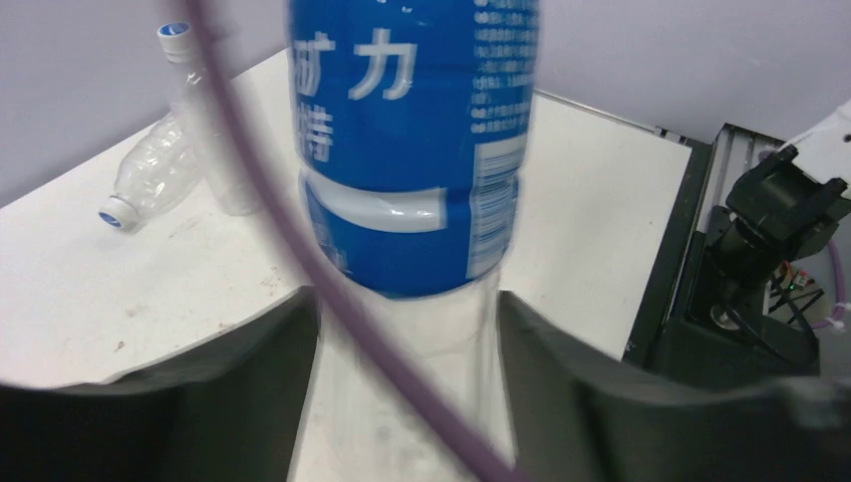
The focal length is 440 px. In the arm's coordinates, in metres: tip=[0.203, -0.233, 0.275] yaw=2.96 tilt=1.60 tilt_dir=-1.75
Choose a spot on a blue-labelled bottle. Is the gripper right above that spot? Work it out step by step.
Blue-labelled bottle: at (411, 69)
Going straight down, the gripper lands at: (408, 295)
Gap right in the picture ≈ 0.000 m
Gap up in the picture ≈ 0.000 m
Picture right, in the arm's axes = (cos(yaw), sin(yaw)) = (cos(2.96), sin(2.96)) = (-0.984, 0.181)
Picture up, in the arm's axes = (-sin(yaw), cos(yaw)) = (-0.181, -0.984)
Move = gap right · picture right + gap up · picture up = 0.000 · (-0.984, 0.181) + 0.000 · (-0.181, -0.984) = (0.000, 0.000) m
Target = tip + move = (0.203, -0.233) + (0.000, 0.000) = (0.203, -0.233) m
Length of the move = √(0.000² + 0.000²) = 0.000 m
Lined up (within 0.02 m)? 0.000 < 0.02, so yes
